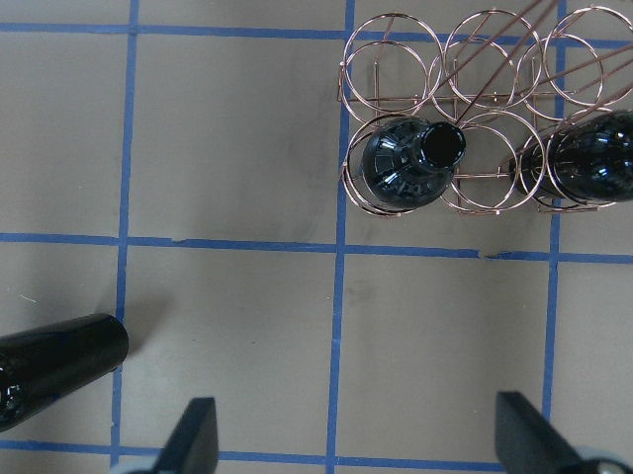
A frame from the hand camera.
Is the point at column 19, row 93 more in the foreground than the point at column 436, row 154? no
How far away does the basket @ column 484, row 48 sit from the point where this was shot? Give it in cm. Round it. By my estimate, the basket @ column 484, row 48 is 51 centimeters from the camera.
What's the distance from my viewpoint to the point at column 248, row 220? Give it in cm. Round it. The point at column 248, row 220 sits 51 centimeters from the camera.
